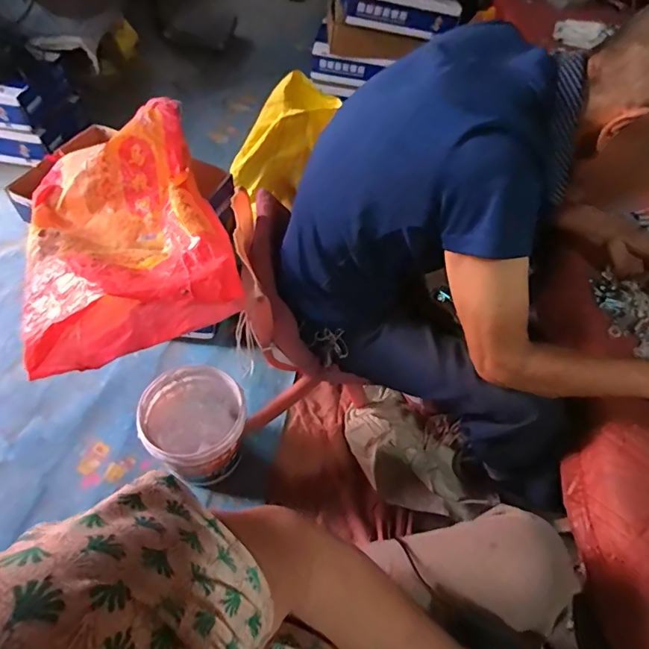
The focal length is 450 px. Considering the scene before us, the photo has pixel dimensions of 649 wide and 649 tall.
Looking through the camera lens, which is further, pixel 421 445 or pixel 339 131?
pixel 421 445

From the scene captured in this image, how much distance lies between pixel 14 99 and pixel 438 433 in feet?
5.254

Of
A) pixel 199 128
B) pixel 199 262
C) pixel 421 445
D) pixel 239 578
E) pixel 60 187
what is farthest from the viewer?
pixel 199 128

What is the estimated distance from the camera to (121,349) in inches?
31.97

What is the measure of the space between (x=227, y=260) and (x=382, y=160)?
314 millimetres

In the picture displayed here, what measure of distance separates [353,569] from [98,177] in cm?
93.4

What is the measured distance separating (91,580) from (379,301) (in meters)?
0.657

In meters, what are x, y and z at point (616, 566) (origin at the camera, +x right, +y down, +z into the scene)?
(0.369, 0.306, 0.569)

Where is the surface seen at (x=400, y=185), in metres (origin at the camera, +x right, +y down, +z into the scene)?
(0.096, -0.175, 0.567)

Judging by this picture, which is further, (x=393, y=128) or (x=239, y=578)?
(x=393, y=128)

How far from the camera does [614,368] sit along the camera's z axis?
0.587 m

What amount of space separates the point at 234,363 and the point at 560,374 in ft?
2.802

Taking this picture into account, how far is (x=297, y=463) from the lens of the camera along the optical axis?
1095 mm

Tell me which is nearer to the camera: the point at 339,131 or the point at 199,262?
the point at 339,131

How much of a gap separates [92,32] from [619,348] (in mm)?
2005

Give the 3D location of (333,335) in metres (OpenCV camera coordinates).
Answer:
(0.017, 0.020, 0.814)

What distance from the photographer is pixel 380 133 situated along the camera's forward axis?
0.606 meters

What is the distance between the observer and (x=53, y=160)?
1.051 meters

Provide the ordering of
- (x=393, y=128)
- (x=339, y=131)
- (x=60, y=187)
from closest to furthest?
(x=393, y=128), (x=339, y=131), (x=60, y=187)

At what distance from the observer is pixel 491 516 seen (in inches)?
21.23

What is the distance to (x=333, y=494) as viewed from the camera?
1.053m

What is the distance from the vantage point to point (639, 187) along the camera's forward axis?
0.555 m

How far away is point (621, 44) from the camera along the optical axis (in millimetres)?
494
